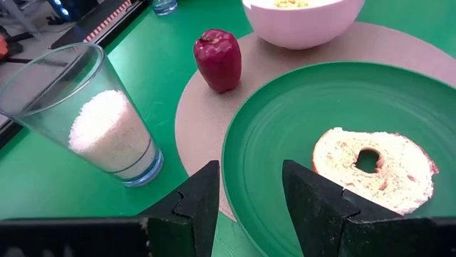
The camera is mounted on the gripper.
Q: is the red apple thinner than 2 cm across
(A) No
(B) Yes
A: A
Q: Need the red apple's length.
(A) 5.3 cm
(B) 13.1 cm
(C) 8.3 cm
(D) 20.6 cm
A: C
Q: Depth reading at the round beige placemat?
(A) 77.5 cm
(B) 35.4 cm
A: B
